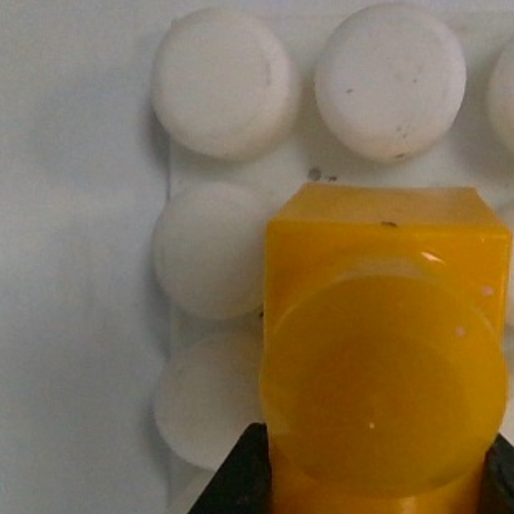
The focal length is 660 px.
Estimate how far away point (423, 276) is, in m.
0.079
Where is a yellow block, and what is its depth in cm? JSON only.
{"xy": [383, 418], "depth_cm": 7.7}
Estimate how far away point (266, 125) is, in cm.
12.9
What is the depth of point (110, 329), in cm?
16.9
